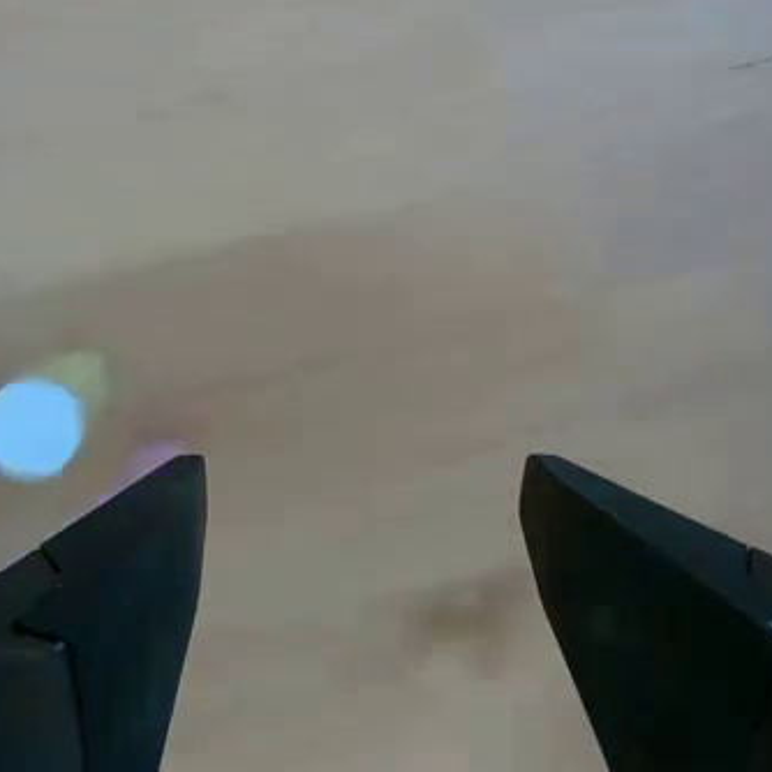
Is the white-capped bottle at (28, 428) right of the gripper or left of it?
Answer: left
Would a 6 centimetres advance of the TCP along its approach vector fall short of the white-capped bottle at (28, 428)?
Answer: yep
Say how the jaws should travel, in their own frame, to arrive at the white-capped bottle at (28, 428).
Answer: 8.1 centimetres to the left, 3.0 centimetres down, 8.7 centimetres forward
